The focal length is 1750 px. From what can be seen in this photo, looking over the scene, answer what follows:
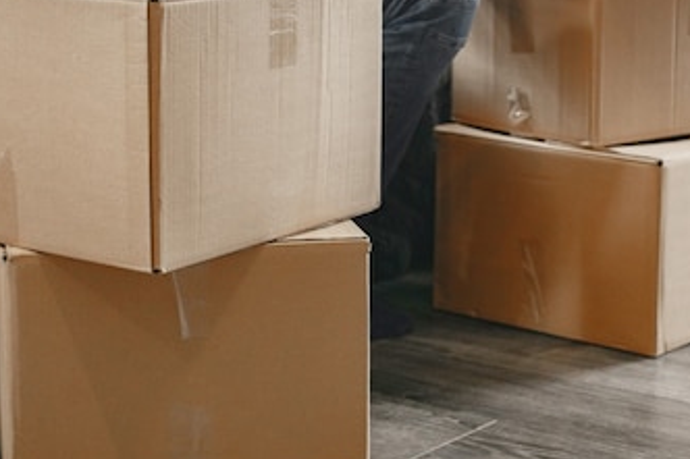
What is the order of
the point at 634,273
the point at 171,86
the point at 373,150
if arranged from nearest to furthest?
1. the point at 171,86
2. the point at 373,150
3. the point at 634,273

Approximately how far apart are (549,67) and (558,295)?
32 cm

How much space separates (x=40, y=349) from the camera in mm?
1844

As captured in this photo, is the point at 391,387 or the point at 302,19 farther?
the point at 391,387

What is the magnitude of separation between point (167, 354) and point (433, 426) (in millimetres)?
399

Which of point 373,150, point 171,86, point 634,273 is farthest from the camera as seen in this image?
point 634,273

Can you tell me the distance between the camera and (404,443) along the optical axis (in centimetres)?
206

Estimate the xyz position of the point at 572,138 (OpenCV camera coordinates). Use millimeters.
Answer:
(317, -127, 2432)

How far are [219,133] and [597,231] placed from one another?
0.82 m

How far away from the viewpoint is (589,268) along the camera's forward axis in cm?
244

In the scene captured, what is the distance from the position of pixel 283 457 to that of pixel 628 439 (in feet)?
1.40

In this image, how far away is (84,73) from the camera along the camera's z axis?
1719mm

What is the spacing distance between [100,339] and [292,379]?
21cm

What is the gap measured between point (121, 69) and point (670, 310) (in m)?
1.00

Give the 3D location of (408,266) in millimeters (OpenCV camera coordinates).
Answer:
(100, 59, 2755)

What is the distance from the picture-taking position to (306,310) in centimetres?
190

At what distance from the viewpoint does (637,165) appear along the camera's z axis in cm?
236

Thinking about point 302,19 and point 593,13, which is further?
point 593,13

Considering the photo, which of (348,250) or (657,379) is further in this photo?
(657,379)

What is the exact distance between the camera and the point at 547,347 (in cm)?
245

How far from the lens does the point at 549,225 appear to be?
97.3 inches

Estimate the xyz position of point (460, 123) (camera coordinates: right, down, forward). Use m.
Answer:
(0.17, -0.16, 2.62)

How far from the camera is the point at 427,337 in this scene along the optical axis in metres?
2.50
